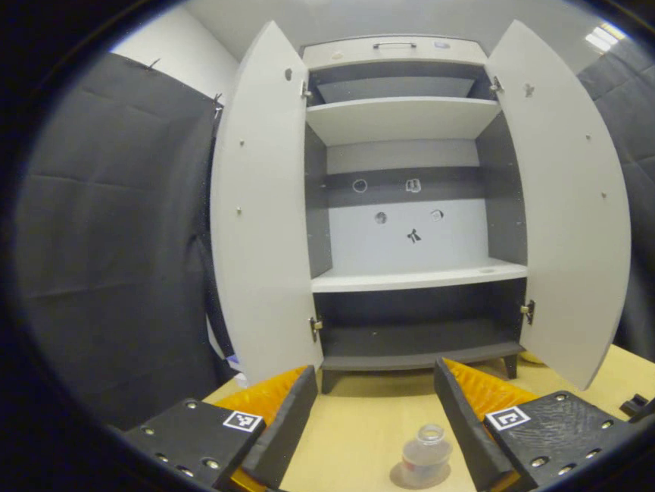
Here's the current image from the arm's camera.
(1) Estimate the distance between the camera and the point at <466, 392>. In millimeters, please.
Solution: 86 mm
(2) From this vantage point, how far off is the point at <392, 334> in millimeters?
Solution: 632 mm
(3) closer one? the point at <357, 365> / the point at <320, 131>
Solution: the point at <357, 365>
